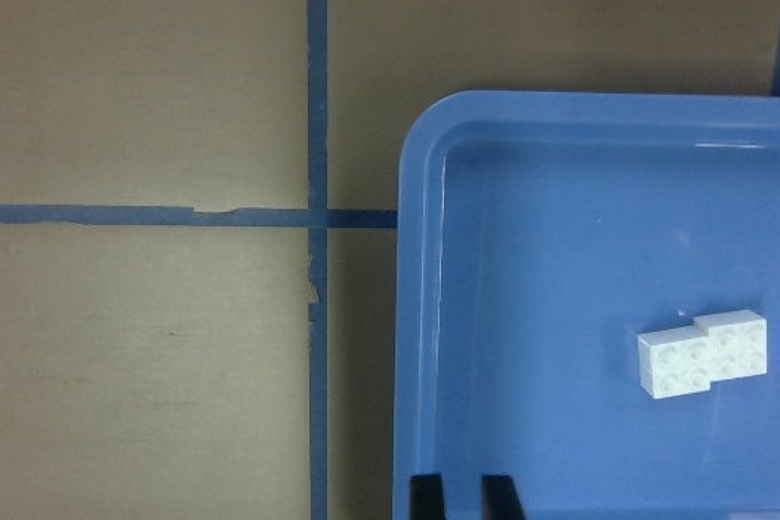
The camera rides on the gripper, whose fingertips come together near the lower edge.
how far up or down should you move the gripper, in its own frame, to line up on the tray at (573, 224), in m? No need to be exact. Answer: The gripper's vertical error to the tray at (573, 224), expressed in its own frame, is 0.06 m up.
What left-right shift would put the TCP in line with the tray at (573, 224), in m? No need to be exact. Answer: 0.08 m right to line up with the tray at (573, 224).
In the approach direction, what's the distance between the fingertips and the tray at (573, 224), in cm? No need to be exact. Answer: I'd say 22 cm.
